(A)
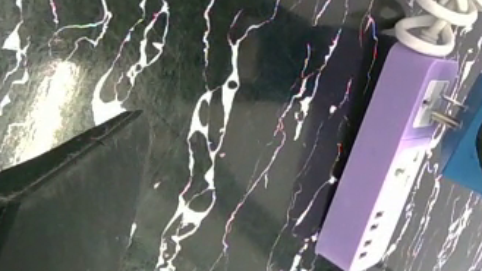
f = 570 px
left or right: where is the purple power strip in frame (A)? right
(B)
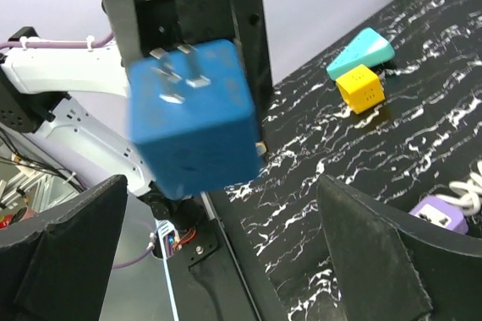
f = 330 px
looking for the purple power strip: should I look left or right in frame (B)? right
